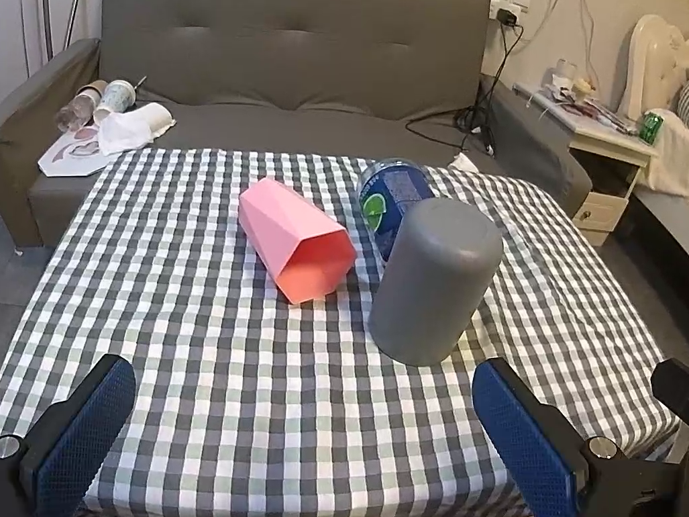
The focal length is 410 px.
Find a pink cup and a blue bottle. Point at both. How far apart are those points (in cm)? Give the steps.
Pink cup: pixel (295, 238), depth ≈ 27.9 cm
Blue bottle: pixel (393, 202), depth ≈ 33.1 cm
Difference across the image ≈ 8.4 cm
Depth difference = 33.1 - 27.9 = 5.2 cm
Distance = √(difference across the image² + depth difference²) = √(8.4² + 5.2²) = 9.9 cm
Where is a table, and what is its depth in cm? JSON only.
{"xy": [196, 387], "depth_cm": 24.4}
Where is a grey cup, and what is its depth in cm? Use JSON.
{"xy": [434, 279], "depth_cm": 23.2}
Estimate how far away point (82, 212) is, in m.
0.36
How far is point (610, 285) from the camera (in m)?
0.37
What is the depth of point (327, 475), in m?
0.21
